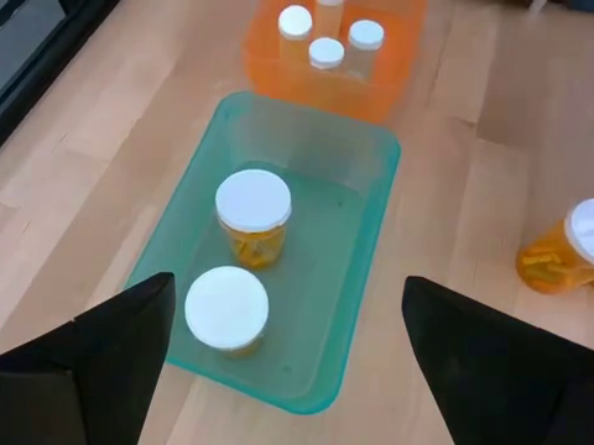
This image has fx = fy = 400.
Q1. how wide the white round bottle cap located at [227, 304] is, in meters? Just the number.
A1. 0.045

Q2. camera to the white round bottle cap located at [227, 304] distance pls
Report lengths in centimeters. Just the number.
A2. 21.6

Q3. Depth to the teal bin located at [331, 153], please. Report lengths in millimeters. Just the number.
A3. 303

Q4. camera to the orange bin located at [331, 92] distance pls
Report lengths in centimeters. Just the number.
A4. 30.4

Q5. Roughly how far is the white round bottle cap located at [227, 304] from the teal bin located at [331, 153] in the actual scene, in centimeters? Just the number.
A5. 14.9

